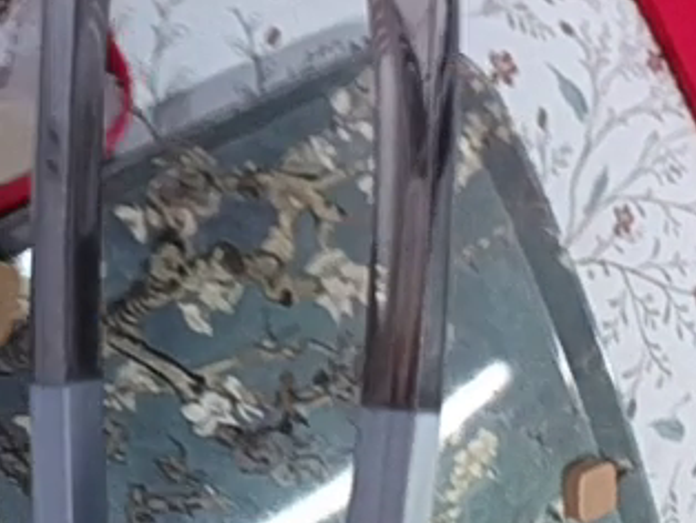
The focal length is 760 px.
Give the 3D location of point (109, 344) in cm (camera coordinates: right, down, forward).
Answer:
(-8.0, 2.9, 24.6)

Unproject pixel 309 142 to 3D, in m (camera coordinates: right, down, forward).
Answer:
(-0.014, -0.044, 0.279)

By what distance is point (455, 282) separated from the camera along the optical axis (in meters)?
0.305

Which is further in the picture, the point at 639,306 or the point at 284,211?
the point at 639,306

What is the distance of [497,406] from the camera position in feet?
1.026

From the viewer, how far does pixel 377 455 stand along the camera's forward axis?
6.1 cm

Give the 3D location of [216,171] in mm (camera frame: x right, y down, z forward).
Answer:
(-47, -32, 263)

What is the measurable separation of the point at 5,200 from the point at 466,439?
0.670ft

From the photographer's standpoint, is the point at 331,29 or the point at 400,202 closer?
the point at 400,202

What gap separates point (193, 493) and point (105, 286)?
3.14 inches

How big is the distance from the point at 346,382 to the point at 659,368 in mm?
180

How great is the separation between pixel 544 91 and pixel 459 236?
0.084 meters

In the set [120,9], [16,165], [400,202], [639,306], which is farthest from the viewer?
[639,306]

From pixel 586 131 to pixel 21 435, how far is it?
27.5 centimetres

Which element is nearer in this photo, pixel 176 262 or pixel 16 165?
pixel 16 165

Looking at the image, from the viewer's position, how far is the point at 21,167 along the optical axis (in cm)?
22.0

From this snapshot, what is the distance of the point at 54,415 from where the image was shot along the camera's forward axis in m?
0.060

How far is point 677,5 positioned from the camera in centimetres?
37.4

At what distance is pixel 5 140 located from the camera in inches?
8.62

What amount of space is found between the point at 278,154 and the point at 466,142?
84 mm

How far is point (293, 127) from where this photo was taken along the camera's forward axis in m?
0.277

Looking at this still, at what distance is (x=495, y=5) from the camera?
1.059 ft

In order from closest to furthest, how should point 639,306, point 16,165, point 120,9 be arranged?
point 16,165 → point 120,9 → point 639,306
